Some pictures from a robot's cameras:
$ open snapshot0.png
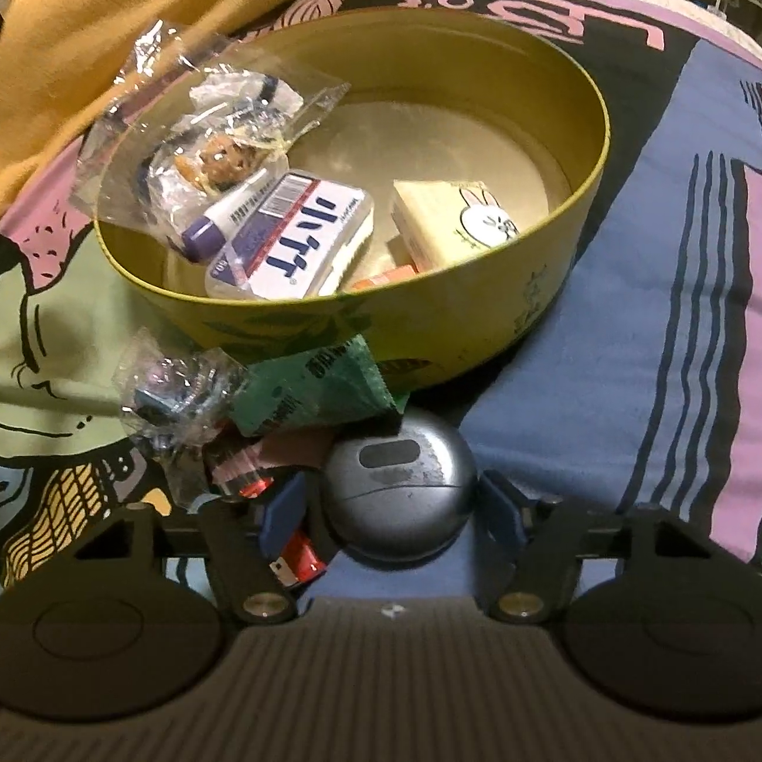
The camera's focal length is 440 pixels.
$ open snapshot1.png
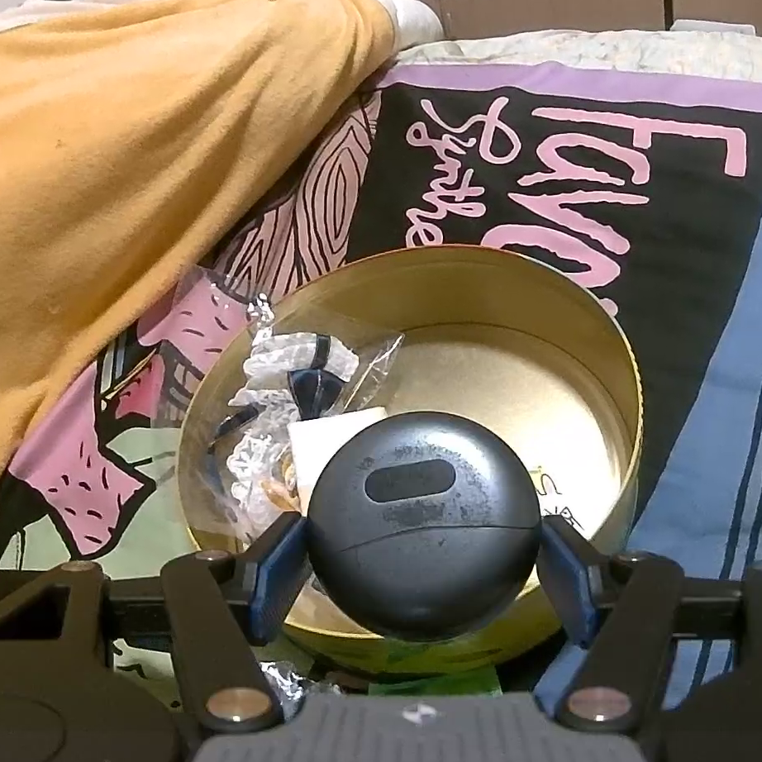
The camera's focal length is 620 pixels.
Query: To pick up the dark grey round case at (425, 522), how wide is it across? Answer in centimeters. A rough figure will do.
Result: Roughly 5 centimetres.
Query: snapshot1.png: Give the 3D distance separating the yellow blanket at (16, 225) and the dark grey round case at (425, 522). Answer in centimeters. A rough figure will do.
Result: Roughly 50 centimetres.
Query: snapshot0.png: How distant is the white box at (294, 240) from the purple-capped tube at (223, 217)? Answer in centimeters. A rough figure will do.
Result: Roughly 5 centimetres.
